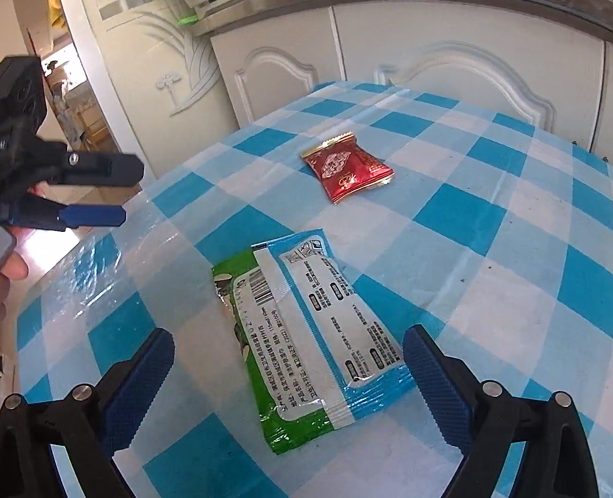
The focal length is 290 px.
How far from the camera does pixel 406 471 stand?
0.090m

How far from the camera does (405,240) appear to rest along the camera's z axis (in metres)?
0.177

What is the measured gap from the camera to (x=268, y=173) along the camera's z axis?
0.848 feet

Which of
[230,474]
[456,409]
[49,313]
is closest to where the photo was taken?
[456,409]

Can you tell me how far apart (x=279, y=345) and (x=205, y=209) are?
0.155m

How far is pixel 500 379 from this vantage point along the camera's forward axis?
0.349 feet

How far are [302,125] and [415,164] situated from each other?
15.6 cm

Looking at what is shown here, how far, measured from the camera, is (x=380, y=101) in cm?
34.7

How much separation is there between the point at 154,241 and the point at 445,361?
22.8cm

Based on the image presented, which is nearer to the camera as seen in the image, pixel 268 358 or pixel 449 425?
pixel 449 425

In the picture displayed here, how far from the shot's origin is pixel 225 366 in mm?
139

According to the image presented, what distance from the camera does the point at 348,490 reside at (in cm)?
8.9

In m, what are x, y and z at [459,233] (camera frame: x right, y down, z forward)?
(0.101, -0.011, 0.172)

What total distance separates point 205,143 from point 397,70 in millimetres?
632

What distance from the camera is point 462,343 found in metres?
0.124

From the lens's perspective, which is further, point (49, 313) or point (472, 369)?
point (49, 313)

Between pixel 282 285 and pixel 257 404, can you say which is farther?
pixel 282 285

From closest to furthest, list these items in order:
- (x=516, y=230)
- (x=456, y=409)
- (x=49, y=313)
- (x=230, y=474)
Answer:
(x=456, y=409)
(x=230, y=474)
(x=516, y=230)
(x=49, y=313)

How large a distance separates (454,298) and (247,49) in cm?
65.7

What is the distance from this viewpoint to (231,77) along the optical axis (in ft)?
2.096

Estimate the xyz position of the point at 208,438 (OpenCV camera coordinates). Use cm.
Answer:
(-4.6, 9.2, 11.2)

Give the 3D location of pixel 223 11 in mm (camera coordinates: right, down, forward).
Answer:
(-171, -518, 452)

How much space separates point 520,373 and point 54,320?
1.113ft
